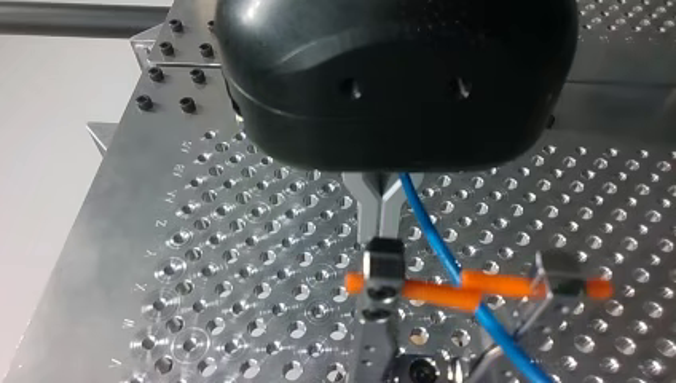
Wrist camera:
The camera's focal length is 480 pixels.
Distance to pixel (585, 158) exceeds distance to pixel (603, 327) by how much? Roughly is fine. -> The front-to-back separation from pixel (603, 327) back to pixel (585, 158) is 7 centimeters.
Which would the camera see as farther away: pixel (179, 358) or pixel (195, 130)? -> Out of pixel (179, 358) and pixel (195, 130), the one further from the camera is pixel (195, 130).
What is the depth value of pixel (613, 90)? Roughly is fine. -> Relative to the camera, pixel (613, 90) sits at a depth of 35 centimeters.
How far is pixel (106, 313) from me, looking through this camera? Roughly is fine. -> Looking through the camera, pixel (106, 313) is about 24 centimeters away.
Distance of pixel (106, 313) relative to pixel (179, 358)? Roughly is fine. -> The real-world distance between pixel (179, 358) and pixel (106, 313) is approximately 5 centimeters.
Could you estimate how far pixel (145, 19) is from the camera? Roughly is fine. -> The camera depth at pixel (145, 19) is 45 centimeters.
